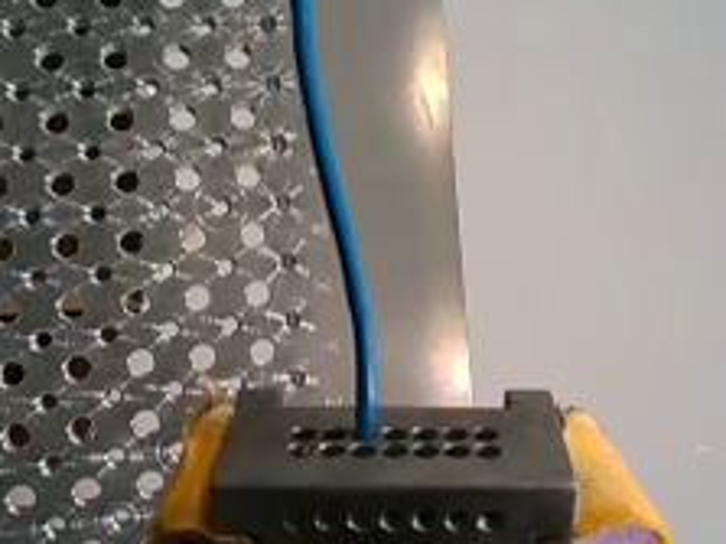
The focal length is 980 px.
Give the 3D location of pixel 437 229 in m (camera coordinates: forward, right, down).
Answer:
(0.342, 0.026, -0.015)

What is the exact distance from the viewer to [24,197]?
0.316 metres

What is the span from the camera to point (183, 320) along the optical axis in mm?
323

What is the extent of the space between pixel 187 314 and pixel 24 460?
0.069 m

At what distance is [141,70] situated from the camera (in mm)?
325

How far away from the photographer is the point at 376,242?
33.7cm

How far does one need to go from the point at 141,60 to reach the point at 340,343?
0.114 meters

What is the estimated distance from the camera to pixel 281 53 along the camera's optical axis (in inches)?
13.16

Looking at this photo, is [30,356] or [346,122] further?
[346,122]

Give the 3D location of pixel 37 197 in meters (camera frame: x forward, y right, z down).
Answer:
(0.317, -0.104, -0.024)

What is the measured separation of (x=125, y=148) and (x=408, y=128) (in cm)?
9.5

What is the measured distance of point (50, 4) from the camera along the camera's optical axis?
0.325 meters

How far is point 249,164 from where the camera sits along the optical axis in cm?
33.1

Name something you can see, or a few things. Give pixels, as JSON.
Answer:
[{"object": "black connector", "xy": [395, 467]}]

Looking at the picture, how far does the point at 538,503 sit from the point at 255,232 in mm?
236

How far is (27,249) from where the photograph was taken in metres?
0.316

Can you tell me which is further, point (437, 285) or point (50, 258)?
point (437, 285)

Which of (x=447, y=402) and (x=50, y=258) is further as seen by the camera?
(x=447, y=402)
